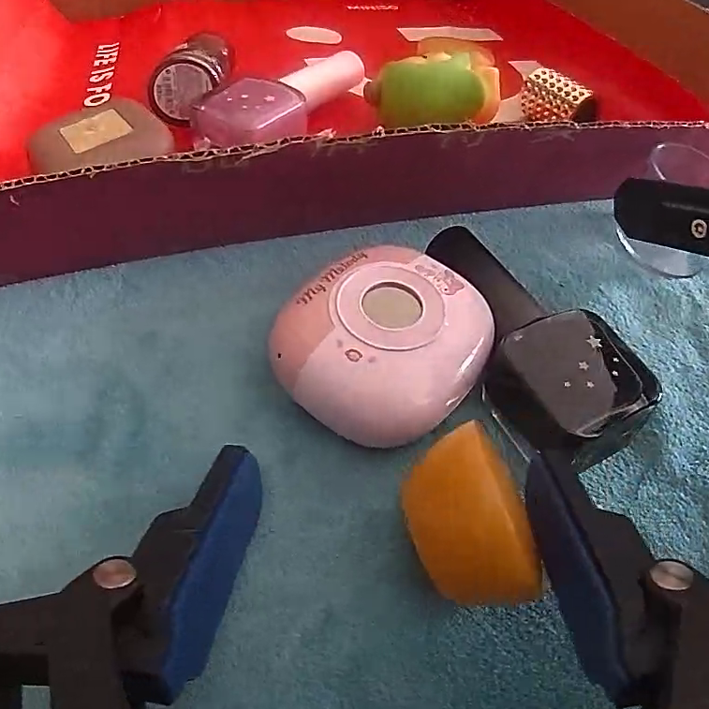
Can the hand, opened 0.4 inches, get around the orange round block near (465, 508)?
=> no
